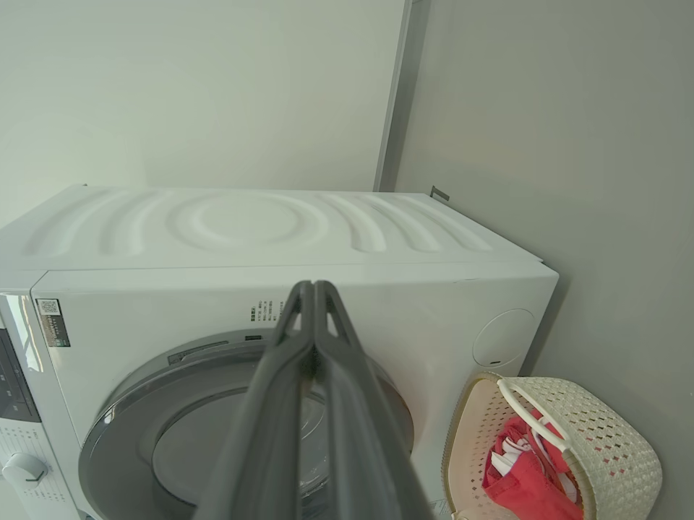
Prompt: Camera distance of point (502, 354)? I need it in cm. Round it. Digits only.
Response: 51

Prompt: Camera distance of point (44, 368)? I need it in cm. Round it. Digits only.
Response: 34

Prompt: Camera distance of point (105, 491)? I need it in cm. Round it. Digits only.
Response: 39

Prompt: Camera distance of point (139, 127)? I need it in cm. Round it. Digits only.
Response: 78

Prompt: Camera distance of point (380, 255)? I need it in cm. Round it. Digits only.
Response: 48

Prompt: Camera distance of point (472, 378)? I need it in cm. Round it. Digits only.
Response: 52

